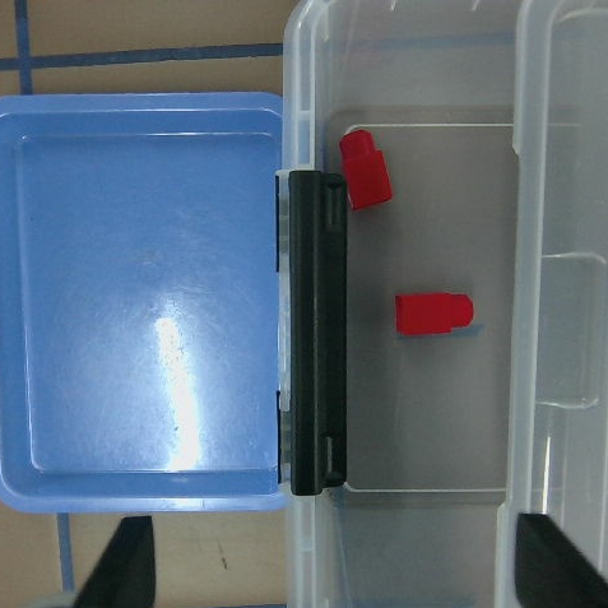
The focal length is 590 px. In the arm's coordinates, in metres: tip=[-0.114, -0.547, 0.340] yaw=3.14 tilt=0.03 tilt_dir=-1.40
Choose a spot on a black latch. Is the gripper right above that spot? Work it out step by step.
Black latch: pixel (316, 191)
Going straight down, the gripper lands at: (316, 389)
Error right in the image ≈ 0.001 m
Error up in the image ≈ 0.108 m
Image right, in the arm's axes = (cos(yaw), sin(yaw)) = (cos(3.14), sin(3.14)) = (-1.000, 0.002)
Image up, in the arm's axes = (-sin(yaw), cos(yaw)) = (-0.002, -1.000)
Move = error right × image right + error up × image up = 0.001 × (-1.000, 0.002) + 0.108 × (-0.002, -1.000) = (-0.001, -0.108) m
New position = tip + move = (-0.114, -0.547) + (-0.001, -0.108) = (-0.115, -0.655) m
Distance to move = √((-0.001)² + (-0.108)²) = 0.108 m
Lined up (within 0.02 m)? 0.108 ≥ 0.02, so no
